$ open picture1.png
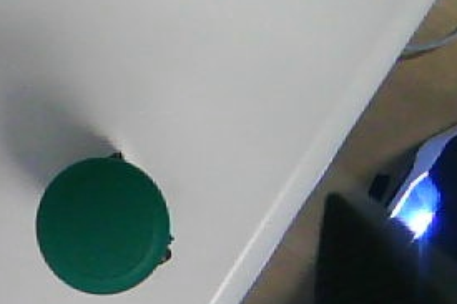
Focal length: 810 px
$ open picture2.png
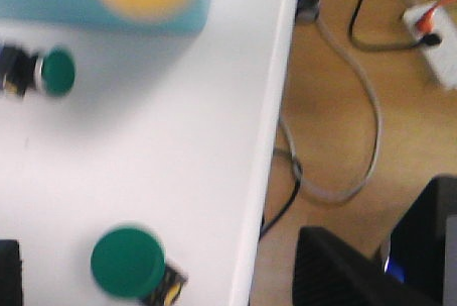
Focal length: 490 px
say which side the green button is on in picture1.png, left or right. Left
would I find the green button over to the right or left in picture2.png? Left
